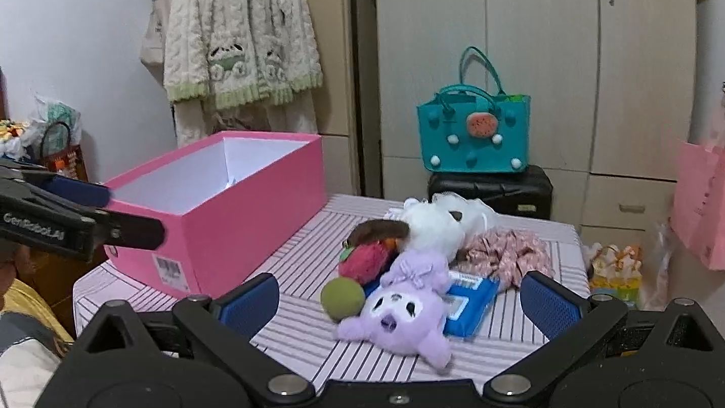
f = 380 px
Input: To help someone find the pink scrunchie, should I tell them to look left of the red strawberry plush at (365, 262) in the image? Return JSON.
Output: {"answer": "no"}
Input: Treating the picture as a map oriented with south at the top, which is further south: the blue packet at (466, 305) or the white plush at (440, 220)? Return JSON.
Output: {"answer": "the white plush"}
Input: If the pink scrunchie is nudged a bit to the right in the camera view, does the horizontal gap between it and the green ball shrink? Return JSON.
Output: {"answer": "no"}
